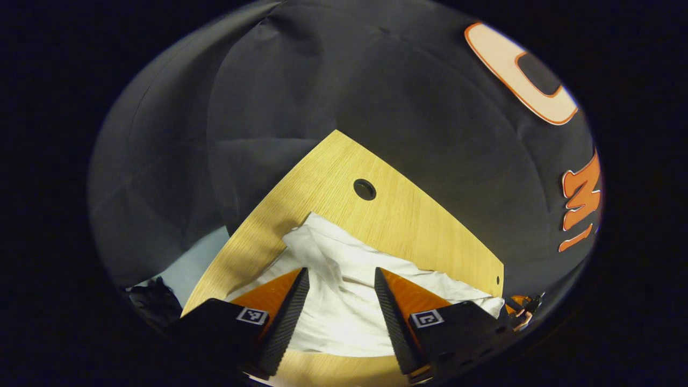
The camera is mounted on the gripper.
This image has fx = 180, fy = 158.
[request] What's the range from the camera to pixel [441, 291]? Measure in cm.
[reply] 31.8 centimeters
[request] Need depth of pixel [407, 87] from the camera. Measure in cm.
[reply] 28.9 centimeters
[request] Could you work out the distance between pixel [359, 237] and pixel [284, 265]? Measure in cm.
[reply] 15.5 centimeters
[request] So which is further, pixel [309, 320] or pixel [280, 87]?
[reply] pixel [280, 87]
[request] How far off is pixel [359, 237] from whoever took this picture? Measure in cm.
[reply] 32.0 centimeters
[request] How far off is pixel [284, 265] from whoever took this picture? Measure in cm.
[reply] 22.3 centimeters
